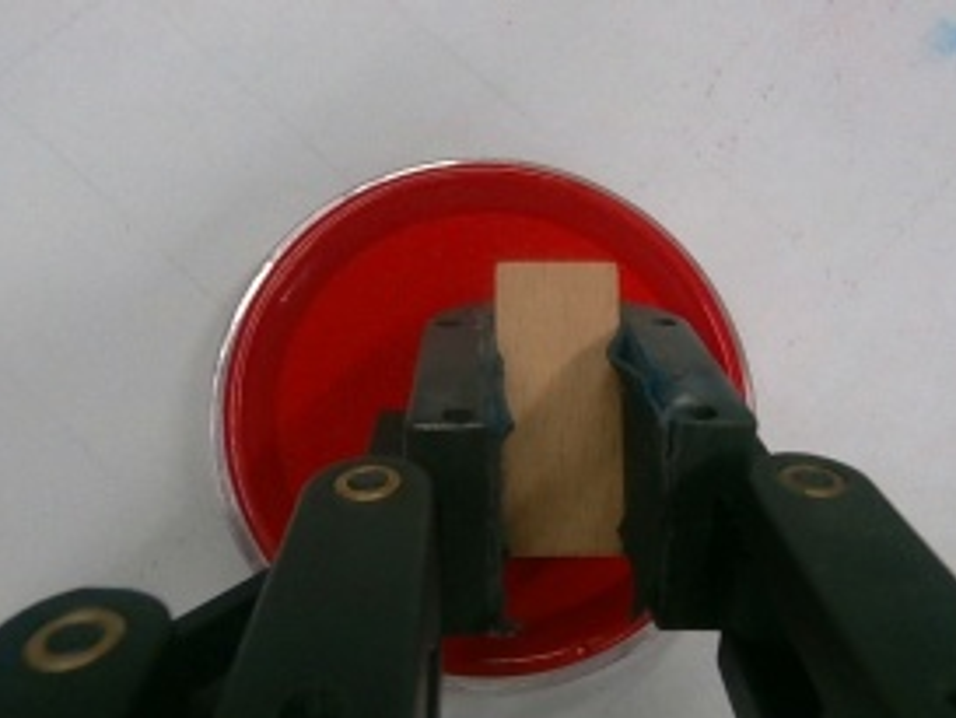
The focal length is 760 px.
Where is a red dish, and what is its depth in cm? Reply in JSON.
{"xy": [393, 253], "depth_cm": 11.3}
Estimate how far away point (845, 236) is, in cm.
13.7
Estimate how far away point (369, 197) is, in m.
0.11
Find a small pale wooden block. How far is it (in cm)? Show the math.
Pixel: (555, 295)
Edge pixels: (556, 263), (562, 553)
Apparent span = √((562 − 556)² + (553 − 263)²) = 290 px
Real span ≈ 3.8 cm
Depth = focal length × real span ÷ apparent span = 760 × 3.8 ÷ 290 = 10.0 cm
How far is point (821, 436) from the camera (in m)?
0.13
